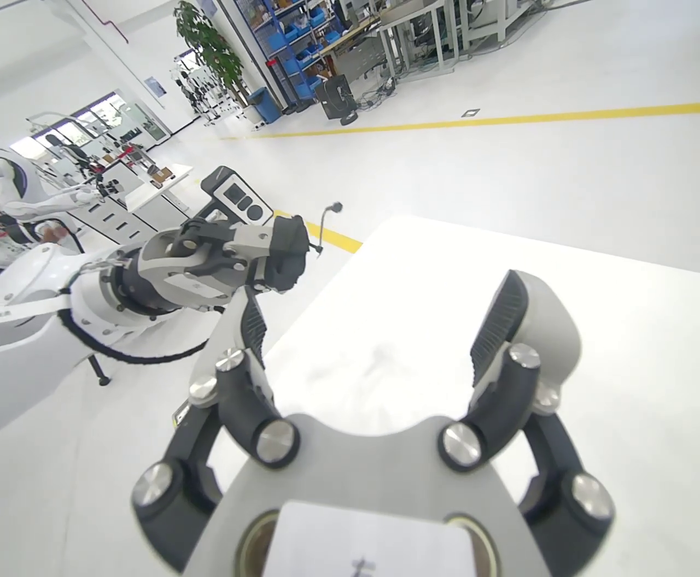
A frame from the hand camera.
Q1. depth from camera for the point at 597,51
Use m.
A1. 2.030 meters

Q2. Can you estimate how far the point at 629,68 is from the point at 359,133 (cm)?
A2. 230.4 centimeters

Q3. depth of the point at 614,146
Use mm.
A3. 1344 millimeters

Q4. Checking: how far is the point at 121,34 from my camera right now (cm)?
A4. 458.1 centimeters

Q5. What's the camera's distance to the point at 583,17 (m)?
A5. 2.579 meters

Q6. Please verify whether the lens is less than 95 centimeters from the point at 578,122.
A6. no

